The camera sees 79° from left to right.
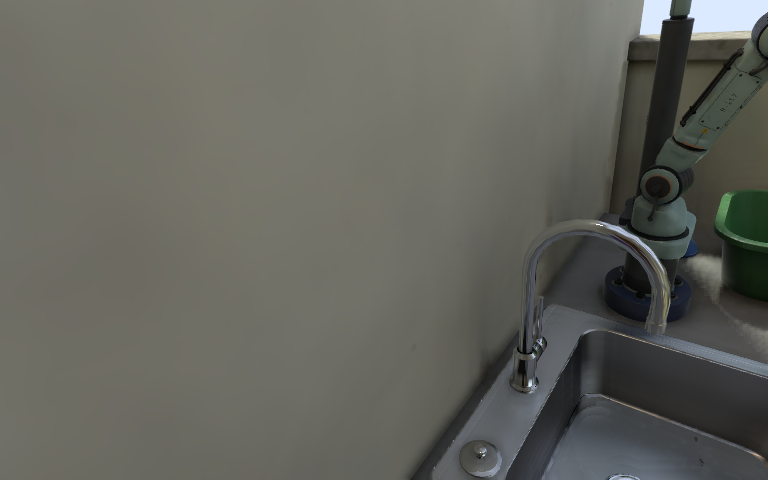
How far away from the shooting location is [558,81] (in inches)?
35.35

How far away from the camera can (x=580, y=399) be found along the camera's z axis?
3.422ft

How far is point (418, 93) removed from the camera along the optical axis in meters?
0.54

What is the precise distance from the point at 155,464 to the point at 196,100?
278 mm

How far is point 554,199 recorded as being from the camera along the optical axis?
1034mm

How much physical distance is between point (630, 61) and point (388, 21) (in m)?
1.12

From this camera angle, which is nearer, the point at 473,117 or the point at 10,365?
the point at 10,365

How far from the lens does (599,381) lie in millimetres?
1041

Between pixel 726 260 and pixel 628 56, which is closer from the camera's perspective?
pixel 726 260

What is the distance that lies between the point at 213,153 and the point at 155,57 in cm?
7.3

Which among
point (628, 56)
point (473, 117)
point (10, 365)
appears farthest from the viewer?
point (628, 56)

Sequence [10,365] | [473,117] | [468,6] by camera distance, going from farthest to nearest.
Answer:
1. [473,117]
2. [468,6]
3. [10,365]

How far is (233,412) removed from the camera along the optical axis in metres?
0.41

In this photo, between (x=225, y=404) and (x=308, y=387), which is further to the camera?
(x=308, y=387)

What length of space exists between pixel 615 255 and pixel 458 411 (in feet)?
2.23

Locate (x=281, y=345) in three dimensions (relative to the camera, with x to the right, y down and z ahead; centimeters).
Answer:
(-9.8, 10.1, 44.5)

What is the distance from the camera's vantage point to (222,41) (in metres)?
0.33

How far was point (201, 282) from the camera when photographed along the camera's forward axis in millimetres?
361

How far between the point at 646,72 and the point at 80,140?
1.43 m

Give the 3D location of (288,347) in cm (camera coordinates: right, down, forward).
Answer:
(-9.3, 10.4, 45.4)

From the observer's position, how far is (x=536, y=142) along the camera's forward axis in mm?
872

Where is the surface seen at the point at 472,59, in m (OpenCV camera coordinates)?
(0.117, -0.239, 0.620)

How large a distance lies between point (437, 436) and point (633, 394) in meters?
0.49
